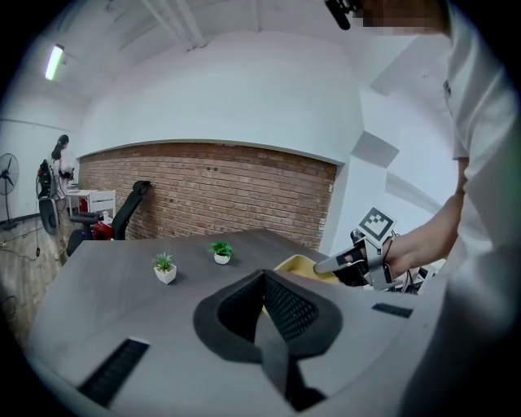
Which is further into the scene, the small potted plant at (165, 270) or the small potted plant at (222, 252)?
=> The small potted plant at (222, 252)
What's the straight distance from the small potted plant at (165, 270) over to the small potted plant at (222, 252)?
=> 212 mm
